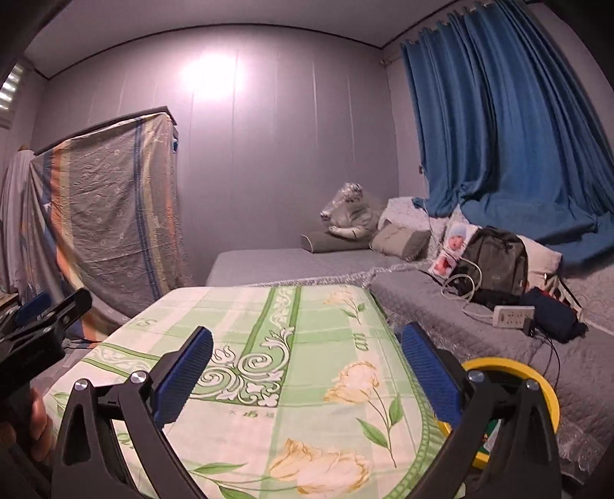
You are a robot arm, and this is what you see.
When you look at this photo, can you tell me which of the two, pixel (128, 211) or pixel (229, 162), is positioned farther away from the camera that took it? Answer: pixel (229, 162)
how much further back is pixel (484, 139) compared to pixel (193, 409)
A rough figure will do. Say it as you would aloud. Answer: eighty-three centimetres
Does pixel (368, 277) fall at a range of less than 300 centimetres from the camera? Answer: yes
